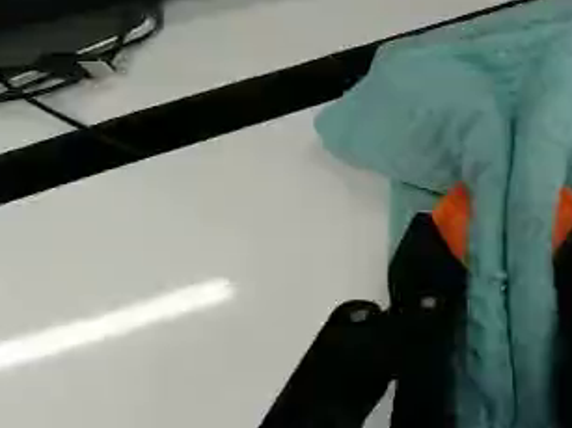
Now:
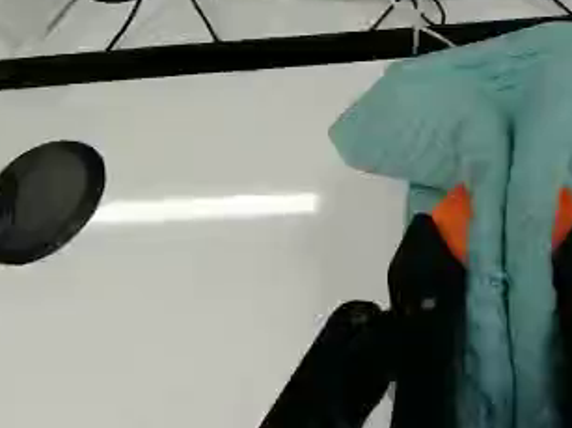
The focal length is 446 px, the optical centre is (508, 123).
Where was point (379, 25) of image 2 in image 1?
out of view
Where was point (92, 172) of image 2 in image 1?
out of view
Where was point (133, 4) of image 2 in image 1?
out of view
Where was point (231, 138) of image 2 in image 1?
out of view
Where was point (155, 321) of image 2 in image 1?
out of view
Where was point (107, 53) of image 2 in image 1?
out of view
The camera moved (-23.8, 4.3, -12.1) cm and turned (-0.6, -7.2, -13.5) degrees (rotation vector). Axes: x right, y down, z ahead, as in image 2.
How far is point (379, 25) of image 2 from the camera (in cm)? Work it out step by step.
Same point in image 1: out of view, so can't triangulate
Estimated depth ≈ 36.6 cm
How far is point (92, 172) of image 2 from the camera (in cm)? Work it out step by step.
Same point in image 1: out of view, so can't triangulate
Estimated depth ≈ 31.1 cm
